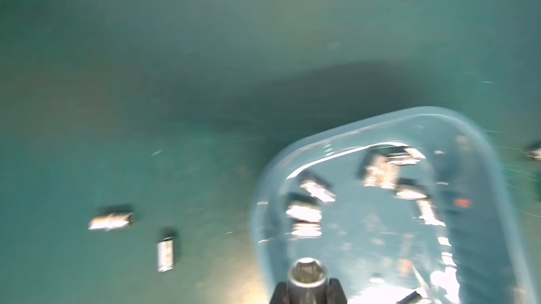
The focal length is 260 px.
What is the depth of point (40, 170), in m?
0.203
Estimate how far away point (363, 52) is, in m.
0.227
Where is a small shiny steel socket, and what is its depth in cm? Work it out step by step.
Location: (307, 273)
Endpoints: (289, 297), (326, 297)
Span in pixels = 326 - 289 = 37 px
Actual span ≈ 1.2 cm
Distance = focal length × actual span / span in pixels = 260 × 1.2 / 37 = 8.4 cm
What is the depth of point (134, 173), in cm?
20.8
